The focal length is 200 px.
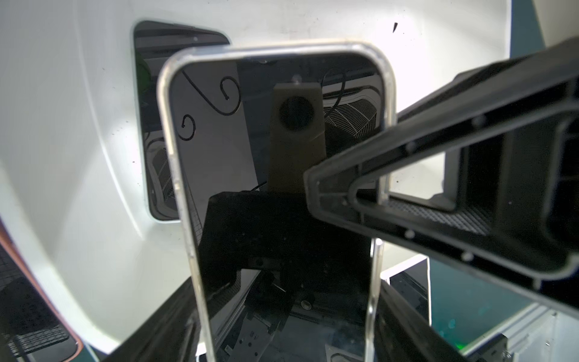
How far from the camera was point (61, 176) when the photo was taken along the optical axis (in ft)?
0.381

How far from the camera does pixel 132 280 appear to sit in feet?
0.463

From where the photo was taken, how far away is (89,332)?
0.352 feet

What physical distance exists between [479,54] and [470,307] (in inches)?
15.21

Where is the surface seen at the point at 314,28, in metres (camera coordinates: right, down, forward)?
(0.027, -0.131, 0.193)

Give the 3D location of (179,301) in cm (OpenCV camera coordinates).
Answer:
(-4.2, 4.6, 7.9)

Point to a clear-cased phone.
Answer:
(281, 188)

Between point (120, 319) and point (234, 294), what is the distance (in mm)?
84

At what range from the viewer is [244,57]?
0.068m

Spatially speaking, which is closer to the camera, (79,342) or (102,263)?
(102,263)

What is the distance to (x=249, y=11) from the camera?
0.173 meters

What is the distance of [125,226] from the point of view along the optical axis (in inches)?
6.08

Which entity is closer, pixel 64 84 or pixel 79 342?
pixel 64 84

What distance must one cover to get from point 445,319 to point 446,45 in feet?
1.256

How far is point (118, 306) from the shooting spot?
12.4 centimetres

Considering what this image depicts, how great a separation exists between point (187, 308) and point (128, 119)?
5.66 inches

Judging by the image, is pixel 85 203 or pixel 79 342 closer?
pixel 85 203

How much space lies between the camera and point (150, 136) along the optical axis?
162 mm
